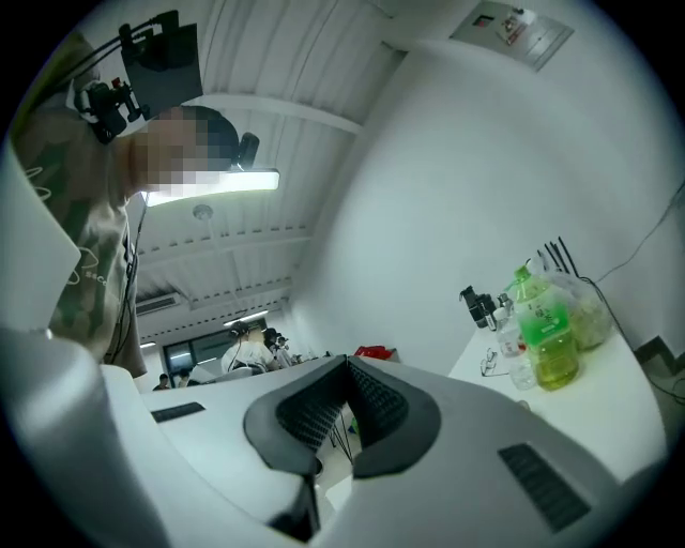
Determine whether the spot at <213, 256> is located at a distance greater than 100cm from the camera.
yes
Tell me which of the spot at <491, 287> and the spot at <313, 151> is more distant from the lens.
the spot at <313, 151>
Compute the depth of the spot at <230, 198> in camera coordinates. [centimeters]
151cm
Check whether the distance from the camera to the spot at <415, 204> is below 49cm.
no
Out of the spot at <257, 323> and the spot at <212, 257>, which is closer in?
the spot at <212, 257>
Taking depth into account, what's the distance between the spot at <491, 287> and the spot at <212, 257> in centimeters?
332cm
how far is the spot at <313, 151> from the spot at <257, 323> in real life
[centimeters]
446cm
